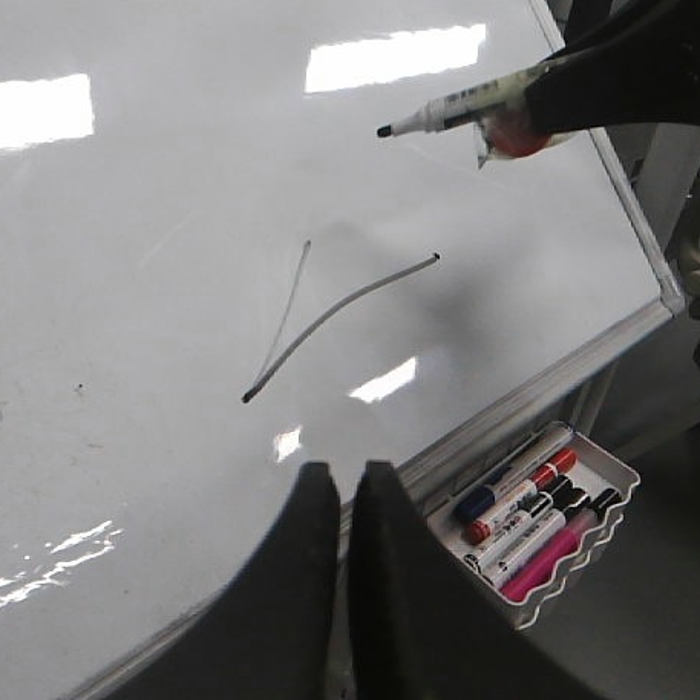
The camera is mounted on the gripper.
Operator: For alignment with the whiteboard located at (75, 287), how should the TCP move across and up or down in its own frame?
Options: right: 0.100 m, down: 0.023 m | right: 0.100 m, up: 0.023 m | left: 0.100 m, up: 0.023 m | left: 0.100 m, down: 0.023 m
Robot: left: 0.100 m, down: 0.023 m
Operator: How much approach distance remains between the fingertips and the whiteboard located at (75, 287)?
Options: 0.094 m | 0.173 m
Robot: 0.173 m
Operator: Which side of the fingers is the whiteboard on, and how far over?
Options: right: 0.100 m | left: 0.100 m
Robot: left: 0.100 m
